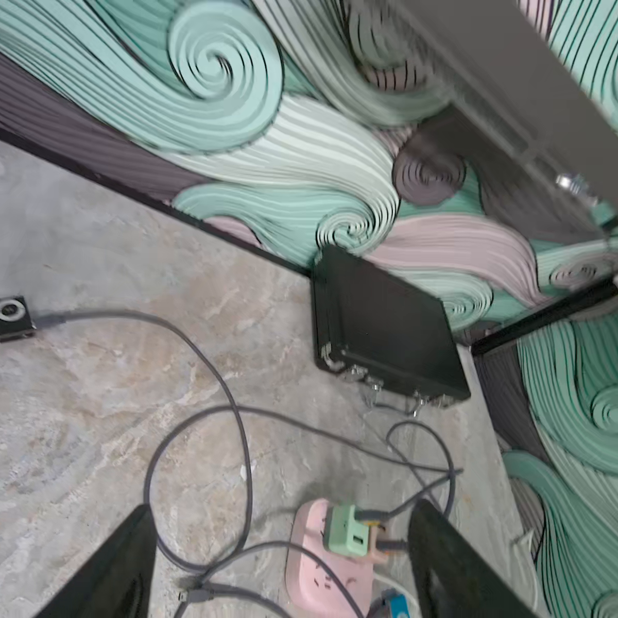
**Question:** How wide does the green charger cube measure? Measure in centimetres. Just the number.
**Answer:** 4.5

